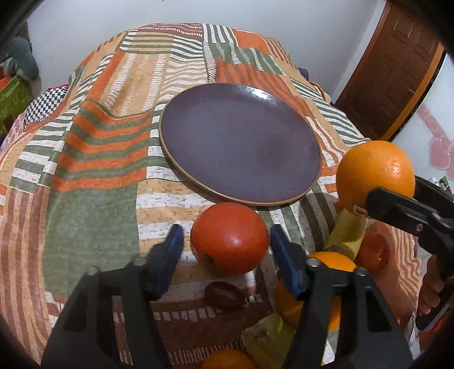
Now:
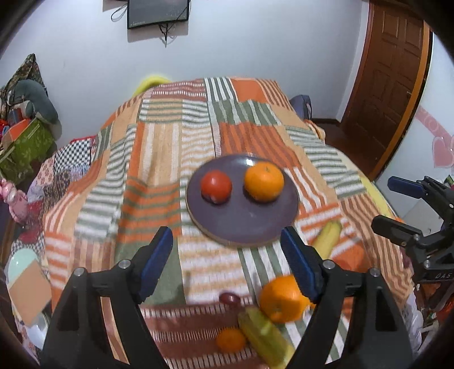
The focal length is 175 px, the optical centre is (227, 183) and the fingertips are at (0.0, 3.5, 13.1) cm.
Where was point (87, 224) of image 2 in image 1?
[26, 167]
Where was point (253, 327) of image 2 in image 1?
[270, 349]
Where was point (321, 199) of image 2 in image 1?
[342, 155]
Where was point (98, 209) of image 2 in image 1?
[41, 145]
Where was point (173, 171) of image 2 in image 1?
[149, 99]
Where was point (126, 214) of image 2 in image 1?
[72, 149]
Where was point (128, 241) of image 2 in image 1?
[68, 189]
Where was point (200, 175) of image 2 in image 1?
[185, 99]
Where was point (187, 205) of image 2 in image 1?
[161, 135]
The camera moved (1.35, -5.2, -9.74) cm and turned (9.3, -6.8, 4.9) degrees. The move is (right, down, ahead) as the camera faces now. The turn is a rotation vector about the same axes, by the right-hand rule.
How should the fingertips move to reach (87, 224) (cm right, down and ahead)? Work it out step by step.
In image 1: (26, 167)
Lens distortion: too large to triangulate
Depth by eye ~ 22.2 cm
Right of the camera ~ -24.0 cm
Down from the camera ~ 7.1 cm
From the fingertips = (right, down, depth) - fingertips = (-24.0, 7.1, 22.2) - (0.0, 3.5, 13.1) = (-24.0, 3.6, 9.1) cm
Would the fingertips close on that exact spot? no
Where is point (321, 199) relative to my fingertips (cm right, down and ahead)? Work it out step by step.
In image 1: (342, 155)
Lens distortion: too large to triangulate
Depth by eye ~ 29.4 cm
Right of the camera ~ 17.7 cm
Down from the camera ~ 3.2 cm
From the fingertips = (right, down, depth) - fingertips = (17.7, 3.2, 29.4) - (0.0, 3.5, 13.1) = (17.7, -0.3, 16.3) cm
Would the fingertips close on that exact spot? no
